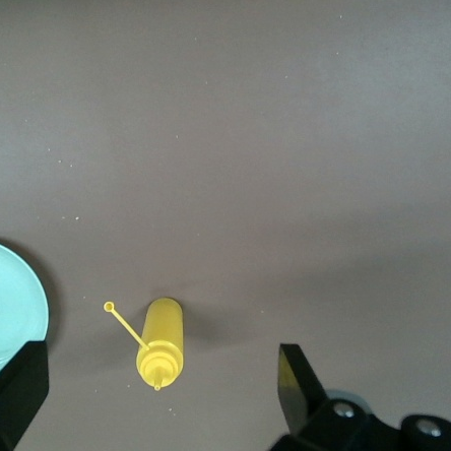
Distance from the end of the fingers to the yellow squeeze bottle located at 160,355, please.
about 9.5 inches
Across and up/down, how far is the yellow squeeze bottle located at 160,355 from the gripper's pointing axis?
left: 0.8 inches, down: 4.3 inches
